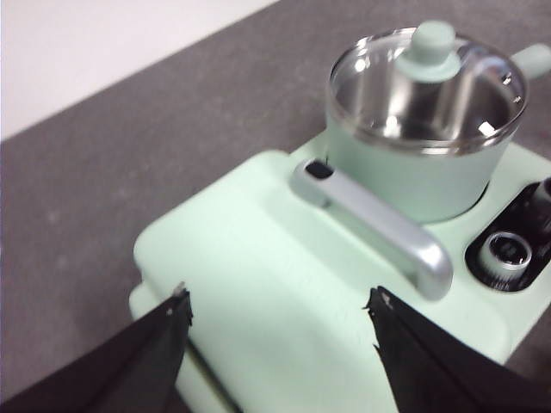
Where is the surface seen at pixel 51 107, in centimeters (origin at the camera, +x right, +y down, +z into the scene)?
(-34.6, -14.8, 58.9)

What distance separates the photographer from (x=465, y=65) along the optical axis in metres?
0.331

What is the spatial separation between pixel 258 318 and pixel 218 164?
270 mm

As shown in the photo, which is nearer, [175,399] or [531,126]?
[175,399]

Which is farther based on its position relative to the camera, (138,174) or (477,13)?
(477,13)

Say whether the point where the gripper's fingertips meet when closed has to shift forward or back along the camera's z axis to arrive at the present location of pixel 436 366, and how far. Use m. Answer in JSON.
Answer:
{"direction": "back", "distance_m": 0.044}

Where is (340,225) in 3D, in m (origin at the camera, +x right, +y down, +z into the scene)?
(0.046, 0.015, 0.310)

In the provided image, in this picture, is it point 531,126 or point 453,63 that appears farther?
point 531,126

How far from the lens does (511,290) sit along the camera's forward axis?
0.291 meters

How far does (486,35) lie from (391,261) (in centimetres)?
52.1

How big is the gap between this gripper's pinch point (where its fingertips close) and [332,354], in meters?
0.146

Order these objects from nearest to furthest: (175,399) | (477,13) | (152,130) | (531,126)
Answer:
(175,399)
(531,126)
(152,130)
(477,13)

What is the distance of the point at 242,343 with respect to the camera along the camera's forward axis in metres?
0.261

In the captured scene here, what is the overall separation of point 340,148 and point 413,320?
255 millimetres

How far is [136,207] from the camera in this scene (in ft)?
1.522

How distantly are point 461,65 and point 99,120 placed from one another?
1.594 ft

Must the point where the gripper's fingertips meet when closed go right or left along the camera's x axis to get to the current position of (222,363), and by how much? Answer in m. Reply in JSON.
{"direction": "left", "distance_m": 0.040}

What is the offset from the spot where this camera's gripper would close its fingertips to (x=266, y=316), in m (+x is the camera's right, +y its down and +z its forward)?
(-0.012, 0.046, 0.147)

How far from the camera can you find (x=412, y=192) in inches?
12.36

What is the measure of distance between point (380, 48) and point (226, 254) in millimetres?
230

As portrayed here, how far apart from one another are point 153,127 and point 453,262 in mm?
429

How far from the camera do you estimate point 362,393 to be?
234 millimetres

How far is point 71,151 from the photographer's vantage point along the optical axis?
540 millimetres

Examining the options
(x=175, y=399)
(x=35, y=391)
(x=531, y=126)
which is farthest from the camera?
(x=531, y=126)

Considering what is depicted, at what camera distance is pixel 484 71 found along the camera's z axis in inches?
12.99

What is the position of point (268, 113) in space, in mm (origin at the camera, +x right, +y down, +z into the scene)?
(-20, -133, 552)

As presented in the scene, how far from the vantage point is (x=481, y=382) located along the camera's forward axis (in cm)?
7.2
